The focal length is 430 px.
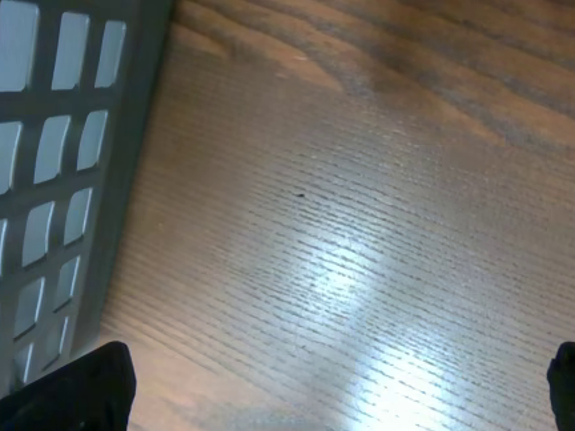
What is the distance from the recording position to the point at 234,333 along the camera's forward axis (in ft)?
0.848

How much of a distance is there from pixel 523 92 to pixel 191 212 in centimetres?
17.7

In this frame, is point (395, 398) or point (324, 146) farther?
point (395, 398)

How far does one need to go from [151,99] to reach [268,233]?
9.3cm

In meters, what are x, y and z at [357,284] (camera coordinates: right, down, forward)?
(0.037, 0.036, 0.224)

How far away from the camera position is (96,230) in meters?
0.227

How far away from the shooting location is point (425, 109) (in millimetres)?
191

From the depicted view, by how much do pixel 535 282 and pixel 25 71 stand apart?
218mm

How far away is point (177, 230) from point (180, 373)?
95 millimetres

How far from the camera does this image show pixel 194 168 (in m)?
0.238

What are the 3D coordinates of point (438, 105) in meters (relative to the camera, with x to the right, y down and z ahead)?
(0.068, -0.050, 0.188)

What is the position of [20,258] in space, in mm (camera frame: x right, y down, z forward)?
(-101, 17, 176)

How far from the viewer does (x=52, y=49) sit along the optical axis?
0.478ft

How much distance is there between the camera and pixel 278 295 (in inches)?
9.52

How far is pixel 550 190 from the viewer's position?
18.1 cm

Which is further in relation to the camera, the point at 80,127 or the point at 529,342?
the point at 529,342

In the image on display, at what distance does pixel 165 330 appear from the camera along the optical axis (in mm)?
275

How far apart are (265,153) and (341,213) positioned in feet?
0.161

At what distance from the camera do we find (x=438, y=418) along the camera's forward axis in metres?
0.229

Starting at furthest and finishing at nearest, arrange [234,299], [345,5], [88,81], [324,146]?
[234,299] > [324,146] > [345,5] > [88,81]

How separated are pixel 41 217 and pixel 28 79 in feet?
0.193

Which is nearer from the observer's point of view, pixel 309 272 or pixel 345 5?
pixel 345 5

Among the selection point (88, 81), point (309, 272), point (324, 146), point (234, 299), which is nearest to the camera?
point (88, 81)
